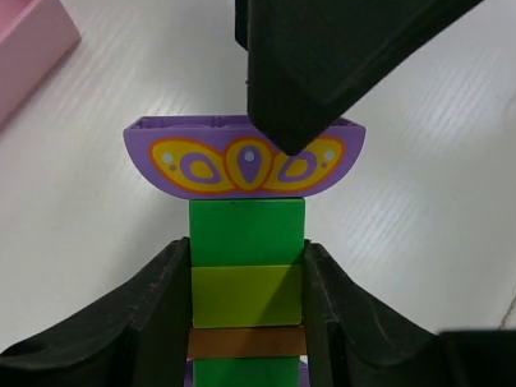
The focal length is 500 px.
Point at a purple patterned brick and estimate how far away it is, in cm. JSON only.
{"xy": [244, 159], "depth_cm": 12.9}
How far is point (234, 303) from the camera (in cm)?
14.0
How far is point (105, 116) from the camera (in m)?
0.288
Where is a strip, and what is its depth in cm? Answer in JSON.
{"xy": [247, 267], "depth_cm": 13.8}
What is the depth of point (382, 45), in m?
0.078
